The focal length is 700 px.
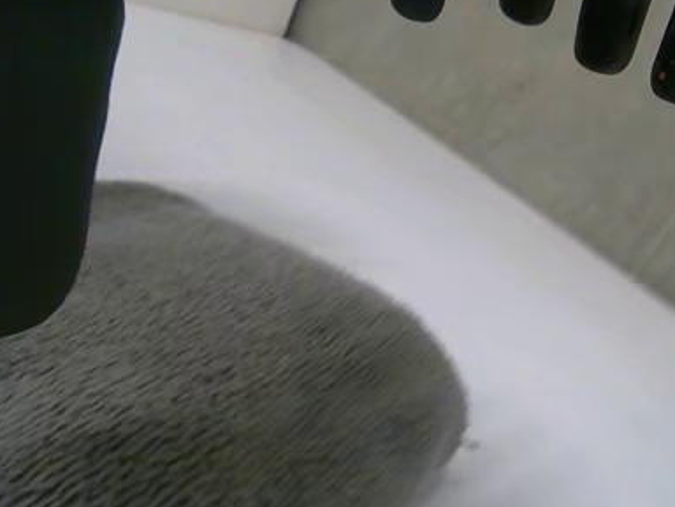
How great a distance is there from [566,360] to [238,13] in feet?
2.10

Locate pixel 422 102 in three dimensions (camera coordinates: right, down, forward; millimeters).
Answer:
(101, -178, 813)

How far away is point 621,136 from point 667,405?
11.93 inches

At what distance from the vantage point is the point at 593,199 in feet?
2.20

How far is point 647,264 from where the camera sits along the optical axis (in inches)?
25.12

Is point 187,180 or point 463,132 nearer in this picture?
point 187,180

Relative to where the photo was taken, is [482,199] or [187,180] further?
[482,199]

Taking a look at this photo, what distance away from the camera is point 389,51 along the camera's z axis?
84.3 centimetres

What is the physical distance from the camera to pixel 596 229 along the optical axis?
67.1 cm

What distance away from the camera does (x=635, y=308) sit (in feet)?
1.89

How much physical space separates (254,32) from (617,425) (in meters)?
0.69

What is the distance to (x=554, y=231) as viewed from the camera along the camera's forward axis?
0.68 m

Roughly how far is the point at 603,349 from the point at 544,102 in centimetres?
31.6

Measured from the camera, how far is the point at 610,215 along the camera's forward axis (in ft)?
2.17

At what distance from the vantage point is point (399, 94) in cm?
83.5

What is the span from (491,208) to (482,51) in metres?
0.20

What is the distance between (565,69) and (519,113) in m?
0.07

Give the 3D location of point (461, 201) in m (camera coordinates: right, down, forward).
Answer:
(0.116, -0.049, 0.642)

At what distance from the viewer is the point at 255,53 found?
81.2cm

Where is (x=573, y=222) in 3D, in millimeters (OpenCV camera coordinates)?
(240, -31, 686)
